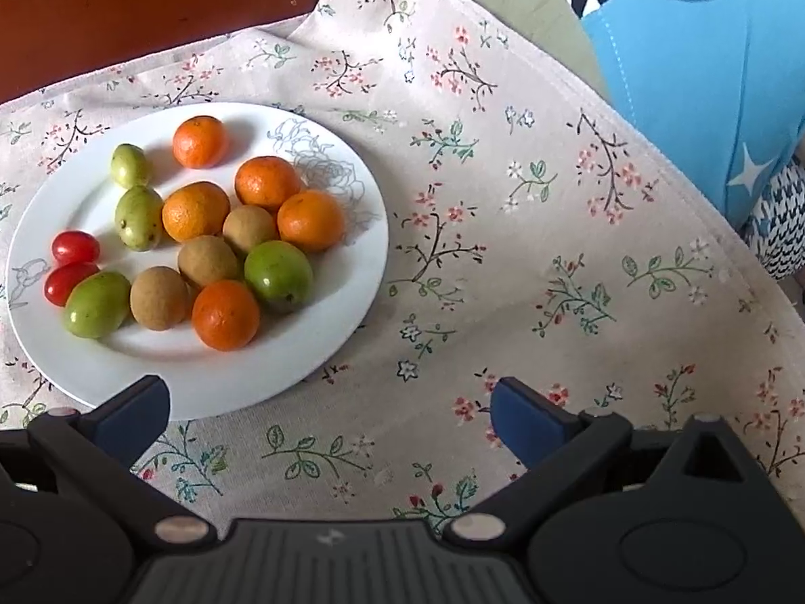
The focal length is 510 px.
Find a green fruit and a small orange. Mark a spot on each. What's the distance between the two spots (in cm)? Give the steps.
Green fruit: pixel (97, 307), depth ≈ 21.1 cm
Small orange: pixel (225, 310), depth ≈ 20.8 cm
Gap in the image plane ≈ 6.1 cm
Depth gap = 21.1 - 20.8 = 0.3 cm
Distance = √(gap in the image plane² + depth gap²) = √(6.1² + 0.3²) = 6.1 cm
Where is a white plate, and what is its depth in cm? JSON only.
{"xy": [209, 383], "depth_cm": 20.7}
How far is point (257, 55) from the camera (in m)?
0.35
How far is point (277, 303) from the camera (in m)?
0.22
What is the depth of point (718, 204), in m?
0.17
